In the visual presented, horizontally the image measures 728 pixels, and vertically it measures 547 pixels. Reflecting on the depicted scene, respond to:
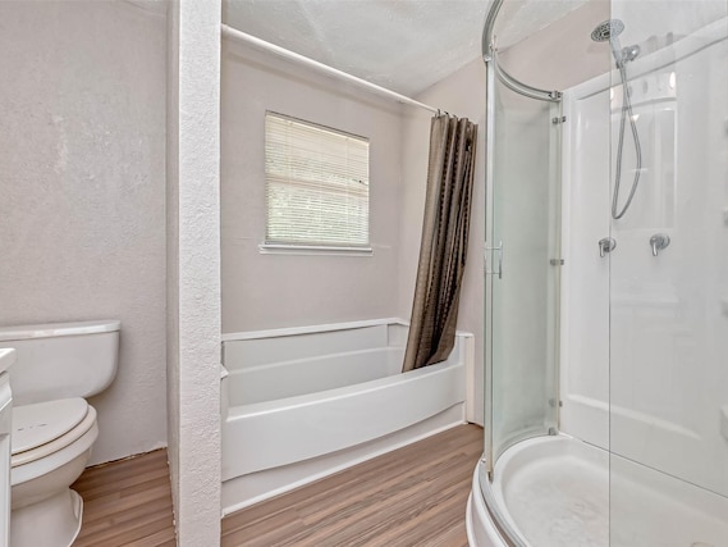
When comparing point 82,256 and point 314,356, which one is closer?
point 82,256

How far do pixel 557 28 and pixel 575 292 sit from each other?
4.38 feet

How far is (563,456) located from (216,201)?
1771 mm

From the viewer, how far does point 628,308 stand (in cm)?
108

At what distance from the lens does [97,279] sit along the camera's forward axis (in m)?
1.73

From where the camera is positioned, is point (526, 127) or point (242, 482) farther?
point (526, 127)

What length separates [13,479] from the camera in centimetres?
105

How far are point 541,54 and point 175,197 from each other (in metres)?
1.91

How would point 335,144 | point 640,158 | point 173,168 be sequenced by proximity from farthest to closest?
point 335,144, point 173,168, point 640,158

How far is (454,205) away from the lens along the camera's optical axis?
205cm

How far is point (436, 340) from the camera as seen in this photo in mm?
2103

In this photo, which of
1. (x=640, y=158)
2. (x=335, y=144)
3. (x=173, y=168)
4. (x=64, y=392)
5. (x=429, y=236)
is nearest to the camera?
(x=640, y=158)

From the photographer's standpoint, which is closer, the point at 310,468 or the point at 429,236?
the point at 310,468

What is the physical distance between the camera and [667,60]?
1.01 meters

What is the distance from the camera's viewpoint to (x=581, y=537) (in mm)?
1180

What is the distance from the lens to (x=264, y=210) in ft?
7.11

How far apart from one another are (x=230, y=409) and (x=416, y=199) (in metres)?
1.81

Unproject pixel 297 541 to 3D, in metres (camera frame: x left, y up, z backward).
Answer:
(0.22, -0.91, -1.23)

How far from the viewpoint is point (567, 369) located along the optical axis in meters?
1.75

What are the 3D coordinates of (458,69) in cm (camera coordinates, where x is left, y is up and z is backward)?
(-61, 130, -228)

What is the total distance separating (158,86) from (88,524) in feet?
6.32

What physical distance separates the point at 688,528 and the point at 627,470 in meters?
0.16

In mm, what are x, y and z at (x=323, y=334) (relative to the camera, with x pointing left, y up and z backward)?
(260, -395, -2329)
